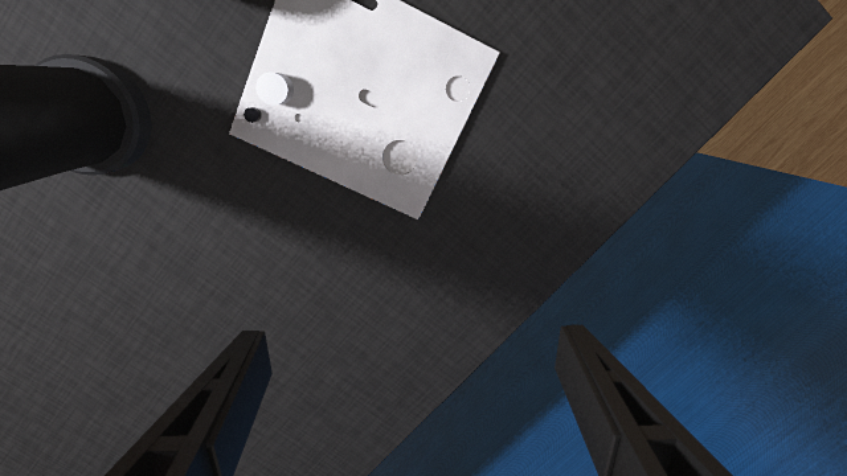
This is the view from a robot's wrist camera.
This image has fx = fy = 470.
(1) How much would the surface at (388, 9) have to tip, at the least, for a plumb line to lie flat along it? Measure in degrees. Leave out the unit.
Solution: 90
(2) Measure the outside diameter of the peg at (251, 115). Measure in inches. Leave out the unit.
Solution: 0.4
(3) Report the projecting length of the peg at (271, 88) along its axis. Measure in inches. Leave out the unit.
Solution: 0.7
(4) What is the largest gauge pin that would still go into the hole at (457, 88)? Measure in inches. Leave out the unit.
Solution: 0.8
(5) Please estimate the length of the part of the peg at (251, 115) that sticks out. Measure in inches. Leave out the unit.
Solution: 0.3
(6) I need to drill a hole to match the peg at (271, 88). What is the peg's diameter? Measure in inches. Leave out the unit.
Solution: 0.9
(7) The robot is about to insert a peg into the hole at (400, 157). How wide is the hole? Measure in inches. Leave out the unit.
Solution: 1.1
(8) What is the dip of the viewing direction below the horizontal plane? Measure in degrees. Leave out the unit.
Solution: 72
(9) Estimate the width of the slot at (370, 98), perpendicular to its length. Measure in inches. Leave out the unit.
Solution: 0.4
